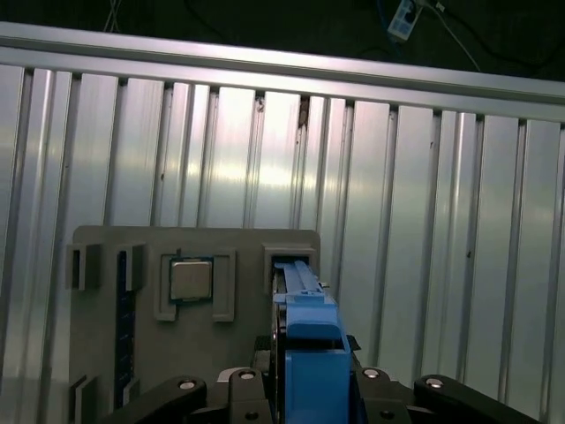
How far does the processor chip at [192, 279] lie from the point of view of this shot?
The depth is 285 millimetres.
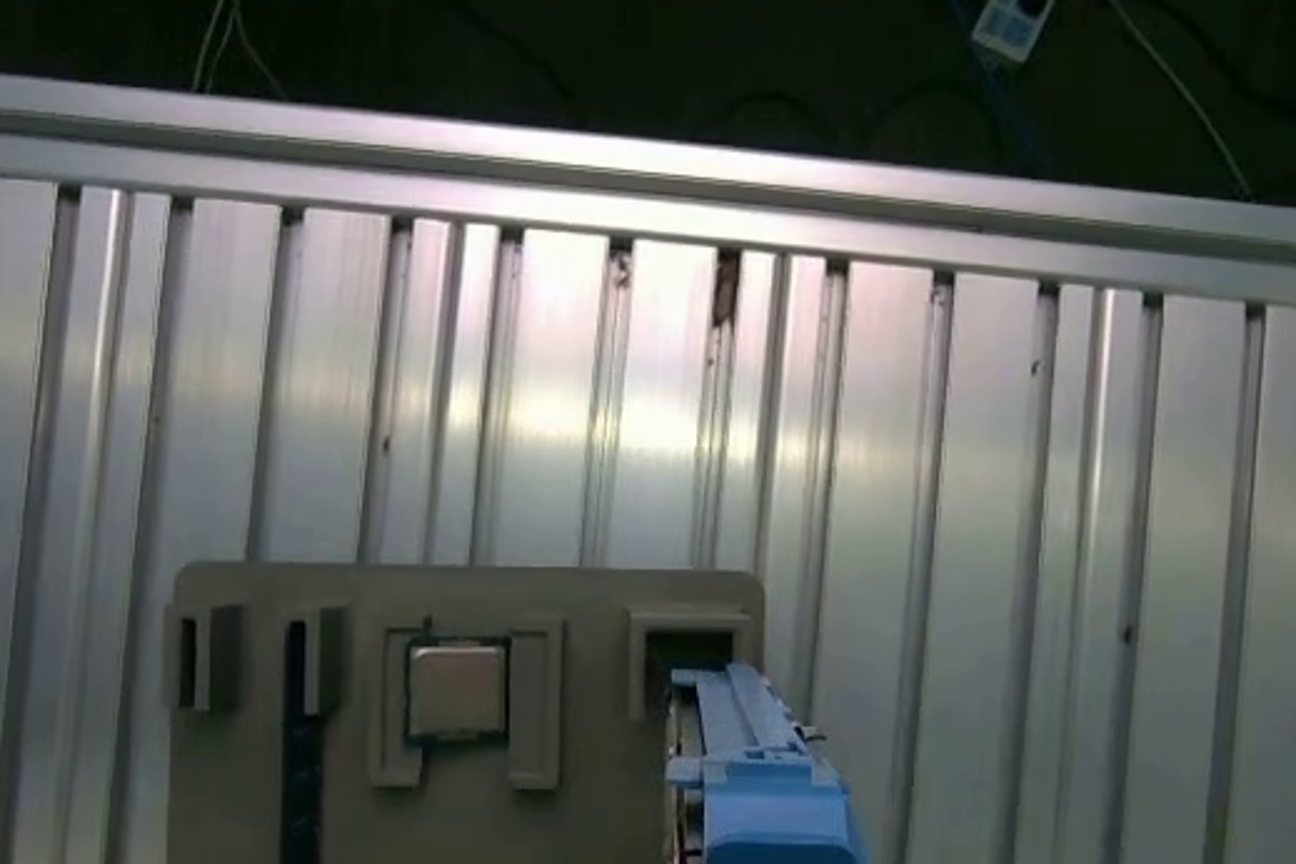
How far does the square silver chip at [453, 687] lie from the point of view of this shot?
The depth is 340 millimetres.
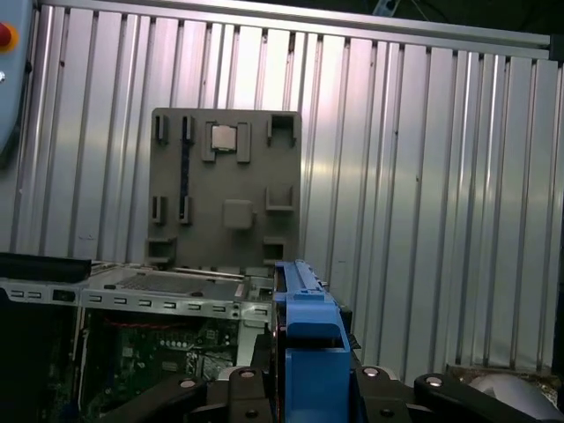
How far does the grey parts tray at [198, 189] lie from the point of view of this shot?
The depth is 480 millimetres.
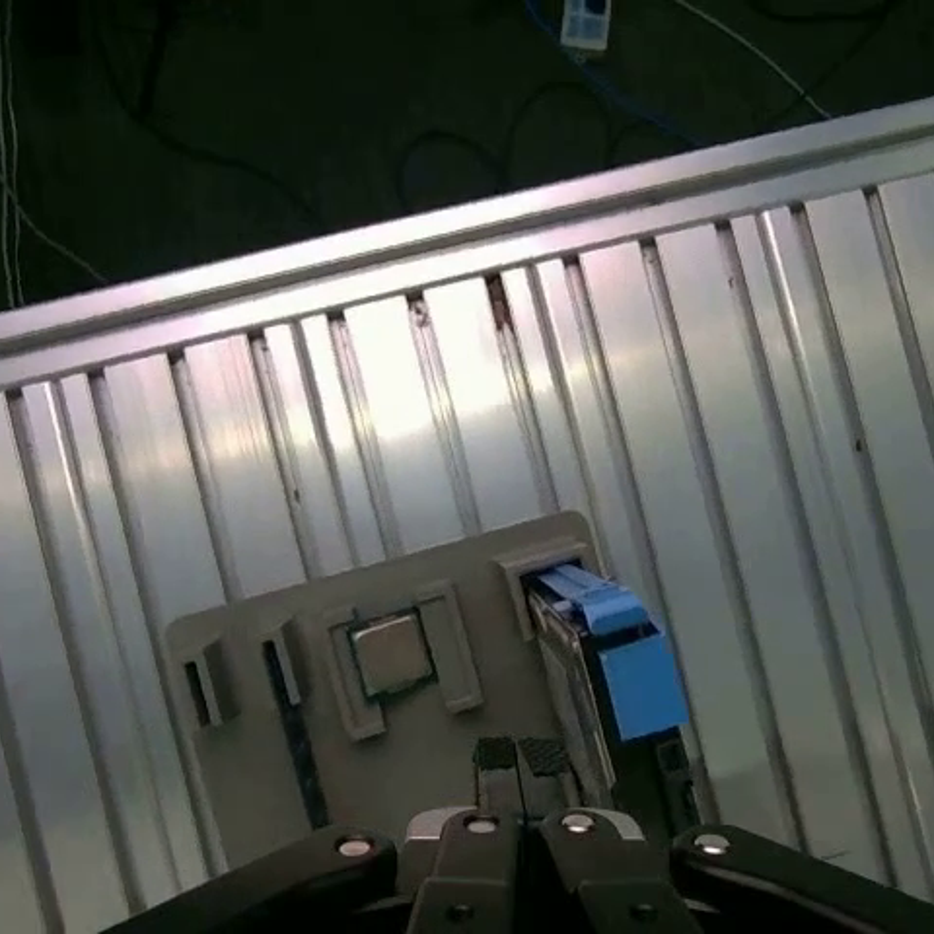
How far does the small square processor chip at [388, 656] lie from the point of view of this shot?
The depth is 357 millimetres.
